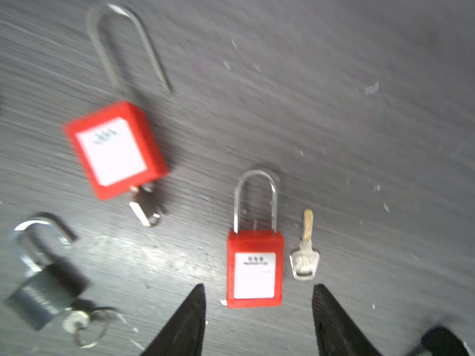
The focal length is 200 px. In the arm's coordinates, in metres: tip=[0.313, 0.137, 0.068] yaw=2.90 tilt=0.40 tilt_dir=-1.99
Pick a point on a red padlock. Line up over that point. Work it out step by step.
Red padlock: at (255, 249)
Spot straight below the gripper: (254, 254)
Error right in the picture ≈ 0.000 m
Error up in the picture ≈ 0.003 m
Picture right, in the arm's axes = (cos(yaw), sin(yaw)) = (cos(2.90), sin(2.90)) = (-0.971, 0.239)
Picture up, in the arm's axes = (-sin(yaw), cos(yaw)) = (-0.239, -0.971)
Move = error right * picture right + error up * picture up = 0.000 * (-0.971, 0.239) + 0.003 * (-0.239, -0.971) = (-0.001, -0.003) m
Goal = tip + move = (0.313, 0.137) + (-0.001, -0.003) = (0.312, 0.134) m
Distance to move = sqrt((-0.001)^2 + (-0.003)^2) = 0.003 m
Already lined up (within 0.02 m)? 0.003 < 0.02, so yes
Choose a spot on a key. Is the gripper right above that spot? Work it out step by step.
Key: at (304, 257)
Spot straight below the gripper: (254, 254)
Error right in the picture ≈ 0.040 m
Error up in the picture ≈ -0.013 m
Picture right, in the arm's axes = (cos(yaw), sin(yaw)) = (cos(2.90), sin(2.90)) = (-0.971, 0.239)
Picture up, in the arm's axes = (-sin(yaw), cos(yaw)) = (-0.239, -0.971)
Move = error right * picture right + error up * picture up = 0.040 * (-0.971, 0.239) + (-0.013) * (-0.239, -0.971) = (-0.036, 0.022) m
Goal = tip + move = (0.313, 0.137) + (-0.036, 0.022) = (0.277, 0.159) m
Distance to move = sqrt((-0.036)^2 + 0.022^2) = 0.042 m
Lined up (within 0.02 m)? 0.042 >= 0.02, so no
